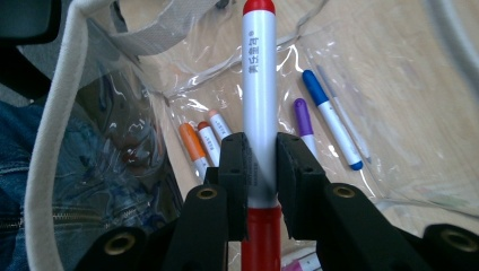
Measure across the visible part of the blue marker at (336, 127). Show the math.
Physical size ≈ 13.3 cm
Opposite edges: (305, 70), (359, 168)
Apparent size = √((359 − 305)² + (168 − 70)²) = 112 px
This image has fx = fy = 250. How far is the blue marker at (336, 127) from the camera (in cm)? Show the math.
Distance = focal length × physical size ÷ apparent size = 250 × 13.3 ÷ 112 = 29.7 cm
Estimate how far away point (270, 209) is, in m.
0.11
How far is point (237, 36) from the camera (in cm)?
32.5
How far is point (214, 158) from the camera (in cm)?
28.3
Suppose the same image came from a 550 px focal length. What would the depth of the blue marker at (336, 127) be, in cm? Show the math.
Distance = focal length × physical size ÷ apparent size = 550 × 13.3 ÷ 112 = 65.3 cm
